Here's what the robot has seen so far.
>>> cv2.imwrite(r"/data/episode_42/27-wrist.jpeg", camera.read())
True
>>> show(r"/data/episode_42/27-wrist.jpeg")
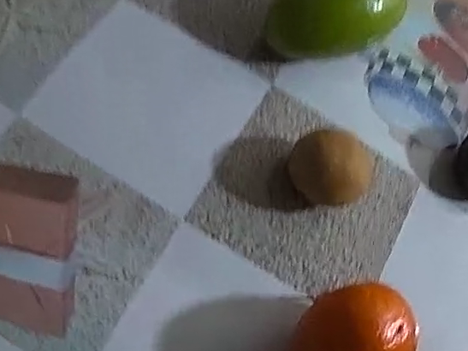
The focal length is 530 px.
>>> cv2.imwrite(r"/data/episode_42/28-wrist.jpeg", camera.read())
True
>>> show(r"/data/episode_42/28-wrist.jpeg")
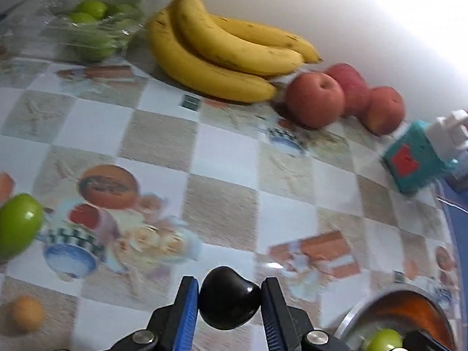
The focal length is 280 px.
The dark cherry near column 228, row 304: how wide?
~2.9 cm

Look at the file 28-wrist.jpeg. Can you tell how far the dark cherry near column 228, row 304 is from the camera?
~12.2 cm

